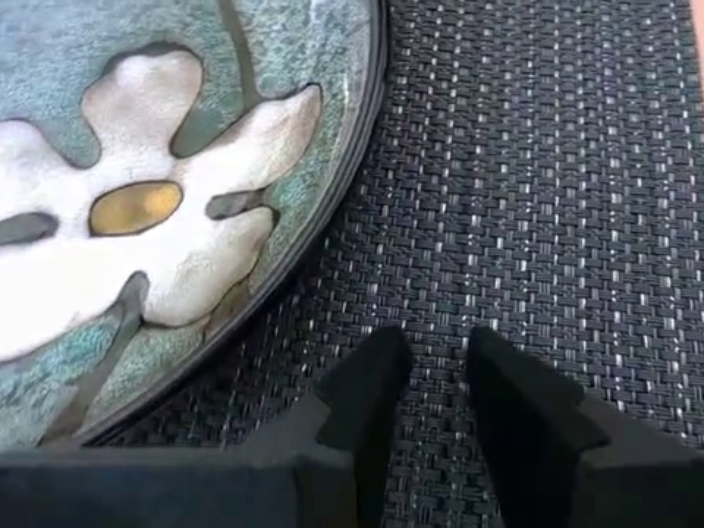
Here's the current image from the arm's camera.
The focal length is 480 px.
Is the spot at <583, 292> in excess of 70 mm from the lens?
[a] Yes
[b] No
a
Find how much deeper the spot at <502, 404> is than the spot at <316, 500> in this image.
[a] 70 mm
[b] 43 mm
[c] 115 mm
b
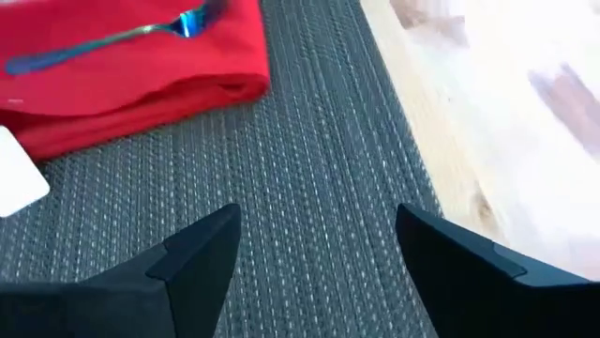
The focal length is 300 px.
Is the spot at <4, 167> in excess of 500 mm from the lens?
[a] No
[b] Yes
a
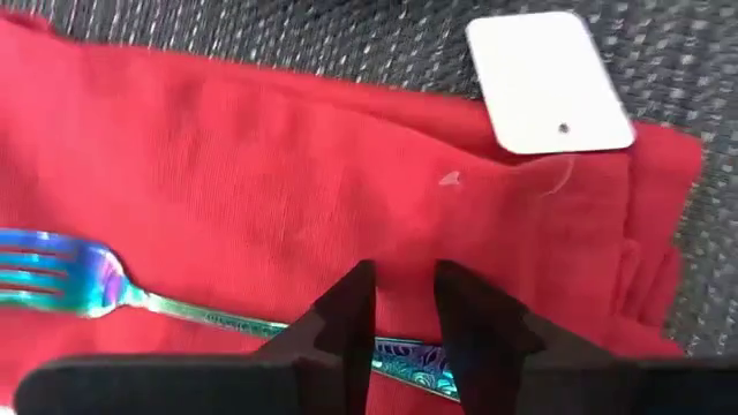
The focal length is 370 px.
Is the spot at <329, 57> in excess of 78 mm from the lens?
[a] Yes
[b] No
a
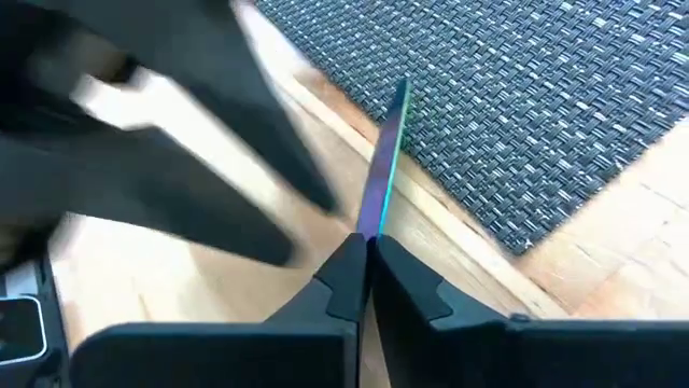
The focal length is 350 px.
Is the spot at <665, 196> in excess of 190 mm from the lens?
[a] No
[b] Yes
a
